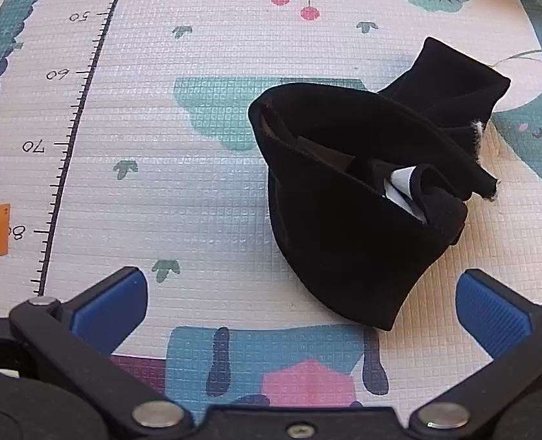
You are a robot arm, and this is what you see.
(1) How far off is the spot at pixel (420, 310) from whoever took this picture? No need to be exact. Say it as you would aloud.
Solution: Forty-one centimetres
(2) How far away from the viewer does the spot at pixel (65, 110) sit? No need to be exact. Say it as you would aloud.
Solution: Fifty-one centimetres
(3) From the spot at pixel (163, 87), how far is the spot at pixel (137, 216)? No need to be exact. Say it as you would aloud.
Solution: Sixteen centimetres
(4) How far would I have to move to get from the spot at pixel (323, 249) to the spot at pixel (138, 177) in a straight line? No need to be exact. Say it as you would aloud.
Solution: Twenty centimetres
